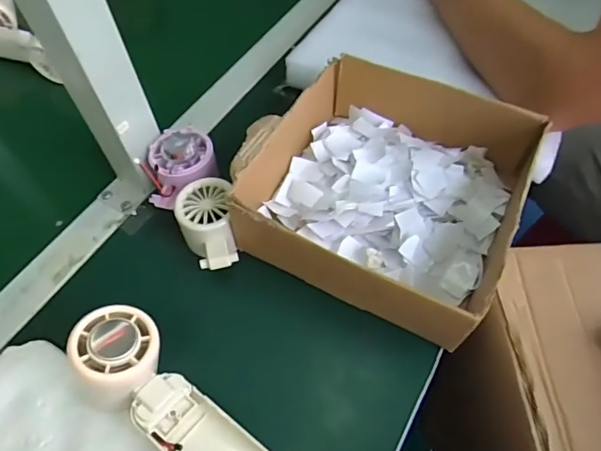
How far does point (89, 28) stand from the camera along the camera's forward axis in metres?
0.31

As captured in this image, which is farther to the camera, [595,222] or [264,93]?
[595,222]

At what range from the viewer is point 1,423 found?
32.0 centimetres

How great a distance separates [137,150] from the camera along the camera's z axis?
1.323 feet

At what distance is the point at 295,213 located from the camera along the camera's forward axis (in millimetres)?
409

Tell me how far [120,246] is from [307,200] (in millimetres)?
175

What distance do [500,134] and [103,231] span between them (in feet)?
1.22

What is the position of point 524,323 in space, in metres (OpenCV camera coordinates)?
(0.182, 0.079, 0.370)

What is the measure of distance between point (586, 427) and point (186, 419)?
286 mm

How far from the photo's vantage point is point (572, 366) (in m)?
0.35

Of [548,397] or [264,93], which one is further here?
[264,93]

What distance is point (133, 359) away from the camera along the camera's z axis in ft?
0.98

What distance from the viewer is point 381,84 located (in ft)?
1.44

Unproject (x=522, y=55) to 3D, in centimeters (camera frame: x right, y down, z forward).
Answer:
(19.7, -15.1, 40.5)

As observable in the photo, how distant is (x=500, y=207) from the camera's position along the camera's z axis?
395mm

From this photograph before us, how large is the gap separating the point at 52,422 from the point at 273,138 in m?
0.27

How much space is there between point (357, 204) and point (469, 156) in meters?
0.13

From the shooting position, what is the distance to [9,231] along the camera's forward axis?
0.77 meters

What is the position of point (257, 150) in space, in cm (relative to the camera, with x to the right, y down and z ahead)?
(-3.5, -6.2, 37.3)

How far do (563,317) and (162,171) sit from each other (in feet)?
1.18

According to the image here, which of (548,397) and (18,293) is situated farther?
(18,293)

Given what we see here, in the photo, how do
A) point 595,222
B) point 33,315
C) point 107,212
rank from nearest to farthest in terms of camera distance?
point 33,315 < point 107,212 < point 595,222

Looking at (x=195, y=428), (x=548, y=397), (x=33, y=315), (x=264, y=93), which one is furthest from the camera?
(x=264, y=93)
